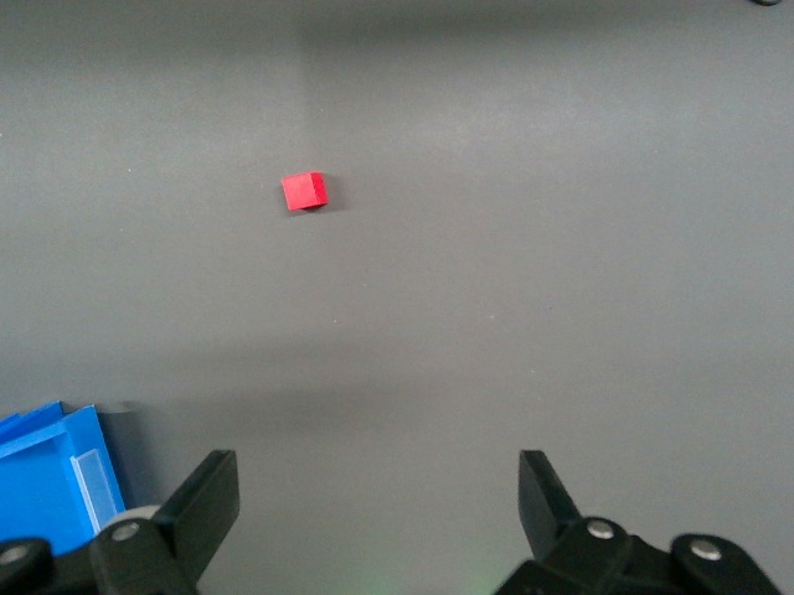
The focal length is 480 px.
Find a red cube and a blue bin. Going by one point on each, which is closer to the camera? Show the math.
Red cube: pixel (305, 191), depth ≈ 51.6 cm
Blue bin: pixel (49, 477), depth ≈ 58.7 cm
Comparison: 51.6 < 58.7
Closer: red cube
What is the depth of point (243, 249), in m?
0.56
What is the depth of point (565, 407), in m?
0.60
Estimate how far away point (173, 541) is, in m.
0.11
